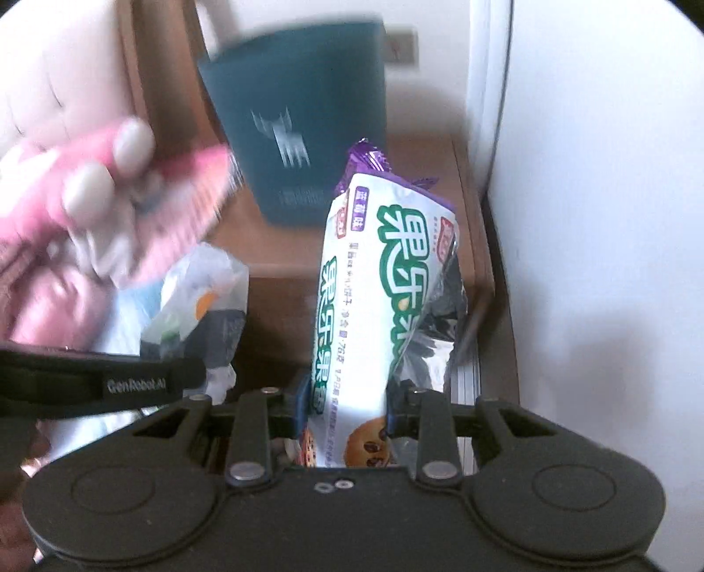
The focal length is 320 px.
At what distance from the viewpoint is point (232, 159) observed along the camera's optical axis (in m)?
0.57

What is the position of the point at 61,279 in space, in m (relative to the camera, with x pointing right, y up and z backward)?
(-0.440, 0.040, -0.374)

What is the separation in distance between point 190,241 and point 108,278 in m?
0.16

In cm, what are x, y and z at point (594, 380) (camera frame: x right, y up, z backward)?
(22.8, -6.8, -21.7)

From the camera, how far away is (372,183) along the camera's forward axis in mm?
116

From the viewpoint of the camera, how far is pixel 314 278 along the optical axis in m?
0.44

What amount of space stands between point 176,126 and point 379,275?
0.67 metres

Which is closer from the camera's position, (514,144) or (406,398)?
(406,398)

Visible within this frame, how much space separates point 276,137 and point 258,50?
215mm

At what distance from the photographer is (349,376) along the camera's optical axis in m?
0.11

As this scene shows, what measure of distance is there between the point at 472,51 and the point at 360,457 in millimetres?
645

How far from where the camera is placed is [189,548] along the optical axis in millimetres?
35

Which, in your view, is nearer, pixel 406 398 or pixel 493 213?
pixel 406 398

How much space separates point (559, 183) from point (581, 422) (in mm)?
259

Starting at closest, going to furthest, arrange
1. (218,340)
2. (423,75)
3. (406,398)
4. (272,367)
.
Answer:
(406,398), (218,340), (423,75), (272,367)

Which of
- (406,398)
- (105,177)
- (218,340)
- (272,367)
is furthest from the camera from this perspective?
(272,367)

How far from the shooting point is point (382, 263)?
0.11m

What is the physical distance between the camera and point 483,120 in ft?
1.65

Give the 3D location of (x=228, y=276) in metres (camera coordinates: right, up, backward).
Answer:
(-0.058, 0.015, -0.165)

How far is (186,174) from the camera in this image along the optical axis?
581mm

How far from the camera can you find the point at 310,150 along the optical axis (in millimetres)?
331

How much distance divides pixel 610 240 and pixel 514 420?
0.23 m

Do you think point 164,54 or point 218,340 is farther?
point 164,54
